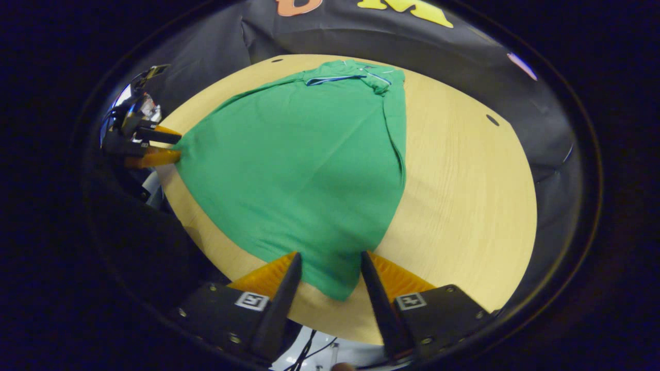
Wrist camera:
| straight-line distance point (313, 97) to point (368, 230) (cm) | 25.3 |
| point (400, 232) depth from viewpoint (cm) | 13.8 |
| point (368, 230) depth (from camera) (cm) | 14.2 |
